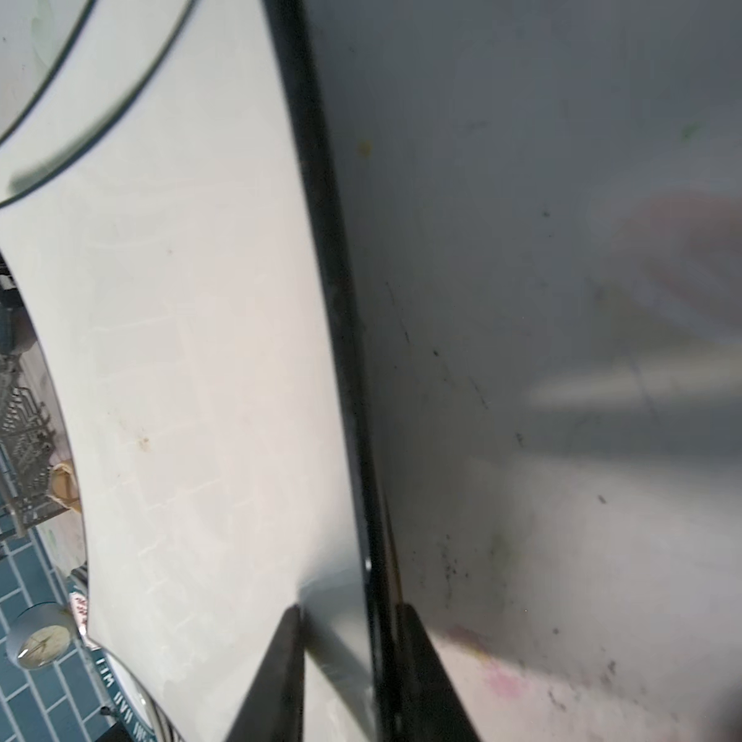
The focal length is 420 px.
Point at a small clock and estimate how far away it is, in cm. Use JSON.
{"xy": [42, 629], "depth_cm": 65.0}
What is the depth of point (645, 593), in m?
0.102
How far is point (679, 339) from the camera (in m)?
0.084
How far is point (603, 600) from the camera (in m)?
0.109
